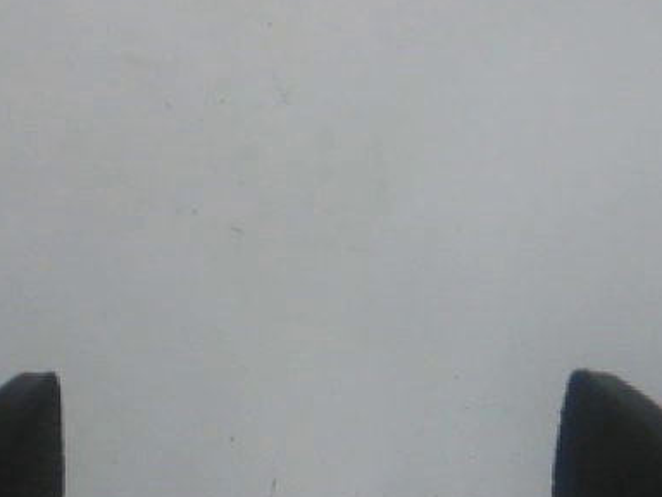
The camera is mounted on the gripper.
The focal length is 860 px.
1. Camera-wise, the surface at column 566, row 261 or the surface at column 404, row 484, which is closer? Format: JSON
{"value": "surface at column 404, row 484"}
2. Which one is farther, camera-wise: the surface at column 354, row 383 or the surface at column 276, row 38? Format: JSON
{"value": "surface at column 276, row 38"}
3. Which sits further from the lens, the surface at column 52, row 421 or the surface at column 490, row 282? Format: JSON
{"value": "surface at column 490, row 282"}
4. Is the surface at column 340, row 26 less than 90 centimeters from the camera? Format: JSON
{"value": true}
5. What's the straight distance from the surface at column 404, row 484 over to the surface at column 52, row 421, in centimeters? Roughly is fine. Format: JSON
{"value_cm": 26}
